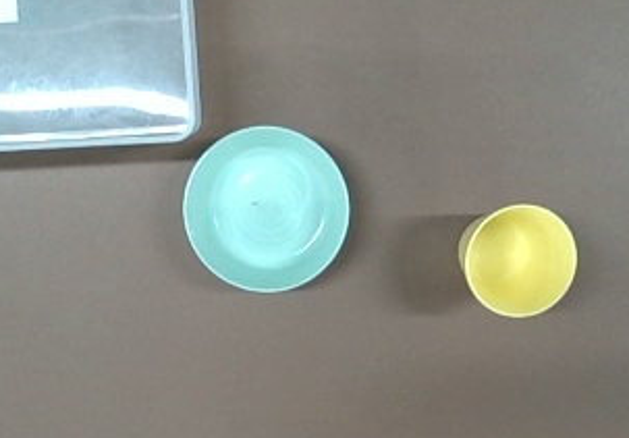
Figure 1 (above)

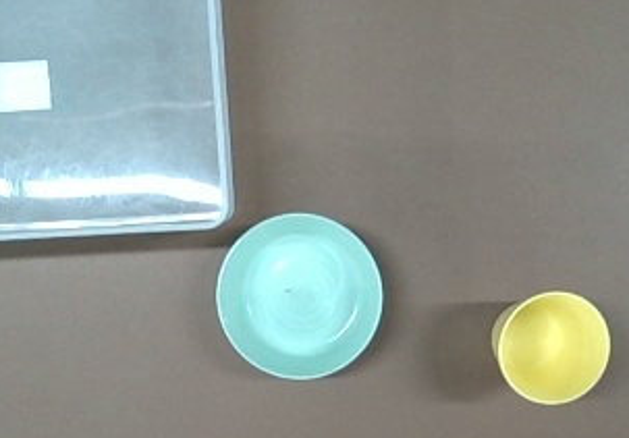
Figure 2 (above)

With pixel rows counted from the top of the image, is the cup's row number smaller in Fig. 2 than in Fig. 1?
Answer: No.
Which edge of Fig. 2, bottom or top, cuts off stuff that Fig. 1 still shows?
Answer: Bottom.
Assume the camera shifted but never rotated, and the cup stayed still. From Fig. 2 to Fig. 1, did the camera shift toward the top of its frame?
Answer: No.
